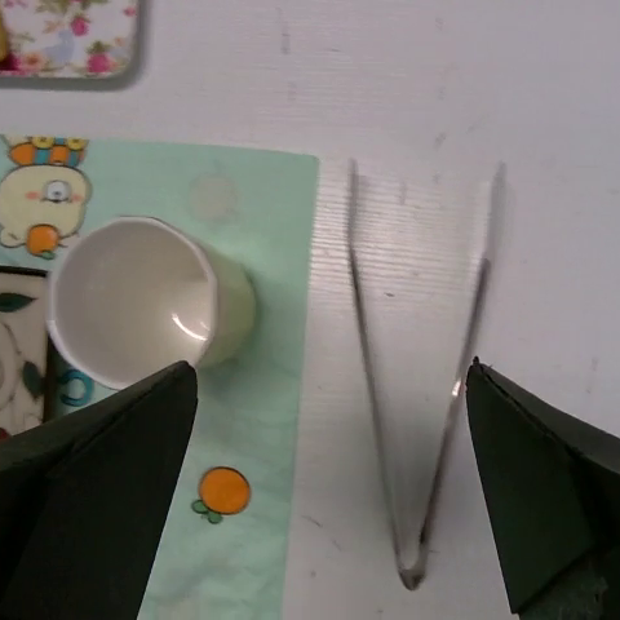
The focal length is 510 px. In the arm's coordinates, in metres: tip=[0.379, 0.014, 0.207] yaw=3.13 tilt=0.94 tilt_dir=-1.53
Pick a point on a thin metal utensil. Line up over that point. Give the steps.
Thin metal utensil: at (413, 574)
Going straight down, the gripper lands at: (361, 357)
Offset right in the picture ≈ 0.038 m
Offset up in the picture ≈ -0.146 m
Picture right, in the arm's axes = (cos(yaw), sin(yaw)) = (cos(3.13), sin(3.13)) = (-1.000, 0.012)
Picture up, in the arm's axes = (-sin(yaw), cos(yaw)) = (-0.012, -1.000)
Move = offset right × picture right + offset up × picture up = 0.038 × (-1.000, 0.012) + (-0.146) × (-0.012, -1.000) = (-0.036, 0.146) m
Target = tip + move = (0.379, 0.014) + (-0.036, 0.146) = (0.343, 0.160) m
Length of the move = √((-0.036)² + 0.146²) = 0.150 m
Lined up already (within 0.02 m)? 0.150 ≥ 0.02, so no
